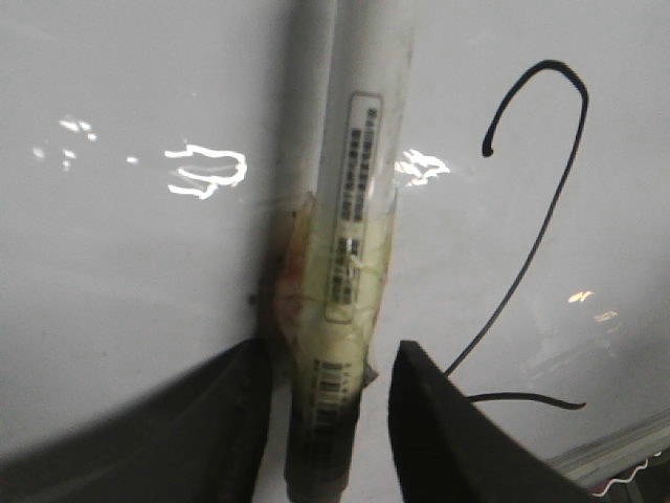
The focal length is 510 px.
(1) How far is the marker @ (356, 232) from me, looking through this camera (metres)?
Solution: 0.091 metres.
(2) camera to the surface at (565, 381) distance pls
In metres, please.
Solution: Its depth is about 0.200 metres.
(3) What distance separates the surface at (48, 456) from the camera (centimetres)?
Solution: Looks like 10.3 centimetres.
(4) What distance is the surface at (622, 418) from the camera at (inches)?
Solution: It's about 9.4 inches away.
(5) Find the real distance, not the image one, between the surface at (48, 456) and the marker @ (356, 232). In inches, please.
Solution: About 3.0 inches.
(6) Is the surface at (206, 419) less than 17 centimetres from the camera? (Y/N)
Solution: Y
